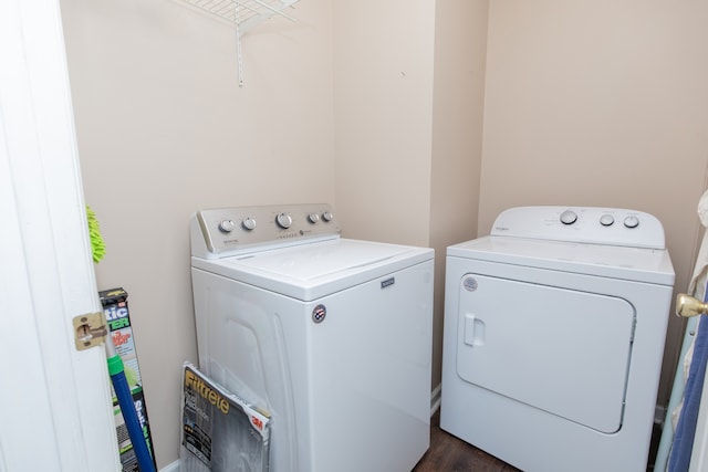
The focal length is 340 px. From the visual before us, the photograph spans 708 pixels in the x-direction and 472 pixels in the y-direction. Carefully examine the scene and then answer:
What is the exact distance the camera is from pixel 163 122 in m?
1.22

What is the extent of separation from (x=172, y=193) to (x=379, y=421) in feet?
3.71

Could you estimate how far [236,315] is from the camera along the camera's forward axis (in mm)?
1111

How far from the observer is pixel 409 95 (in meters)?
1.58

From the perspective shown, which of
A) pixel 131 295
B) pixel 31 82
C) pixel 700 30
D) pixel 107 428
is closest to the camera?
pixel 31 82

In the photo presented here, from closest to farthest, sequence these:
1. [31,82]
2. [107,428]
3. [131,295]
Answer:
[31,82] → [107,428] → [131,295]

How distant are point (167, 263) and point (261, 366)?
562mm

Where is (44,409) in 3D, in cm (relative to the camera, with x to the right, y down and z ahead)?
(-50, 28, 55)

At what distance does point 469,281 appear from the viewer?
1449 millimetres

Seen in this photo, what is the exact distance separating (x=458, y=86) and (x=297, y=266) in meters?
1.29

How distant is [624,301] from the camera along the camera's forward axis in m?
1.13

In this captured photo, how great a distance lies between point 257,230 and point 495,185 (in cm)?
148

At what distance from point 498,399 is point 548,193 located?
1142mm

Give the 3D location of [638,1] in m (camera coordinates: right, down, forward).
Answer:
(1.33, -1.09, 1.56)

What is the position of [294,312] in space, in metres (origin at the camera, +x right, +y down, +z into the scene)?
(-0.16, 0.21, 0.91)

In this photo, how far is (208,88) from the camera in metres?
1.33

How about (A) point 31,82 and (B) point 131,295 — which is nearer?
(A) point 31,82

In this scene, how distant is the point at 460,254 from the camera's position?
1.46 meters

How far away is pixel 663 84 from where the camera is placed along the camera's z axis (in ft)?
5.08

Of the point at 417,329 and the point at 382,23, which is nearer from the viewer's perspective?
the point at 417,329

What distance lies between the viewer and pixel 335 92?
6.17ft

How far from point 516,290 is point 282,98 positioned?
1348mm

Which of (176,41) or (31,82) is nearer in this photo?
(31,82)
